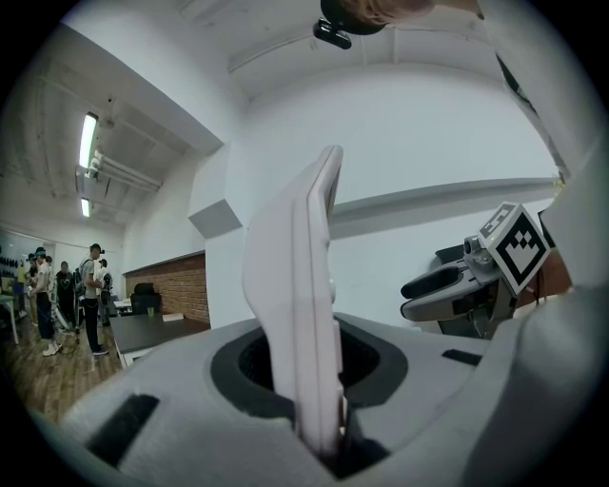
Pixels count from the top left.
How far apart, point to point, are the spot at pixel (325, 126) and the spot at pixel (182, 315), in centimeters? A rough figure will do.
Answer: 229 cm
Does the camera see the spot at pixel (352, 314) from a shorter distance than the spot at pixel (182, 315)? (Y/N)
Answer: Y
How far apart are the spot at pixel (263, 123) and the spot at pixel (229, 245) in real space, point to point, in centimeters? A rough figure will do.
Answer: 112 cm
